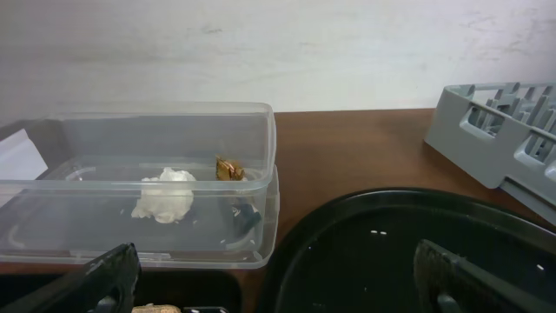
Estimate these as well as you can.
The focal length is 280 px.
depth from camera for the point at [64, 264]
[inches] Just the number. 11.1
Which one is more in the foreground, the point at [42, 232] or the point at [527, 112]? point at [42, 232]
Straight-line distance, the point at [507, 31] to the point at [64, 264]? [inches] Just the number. 34.0
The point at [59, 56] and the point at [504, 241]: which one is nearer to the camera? point at [504, 241]
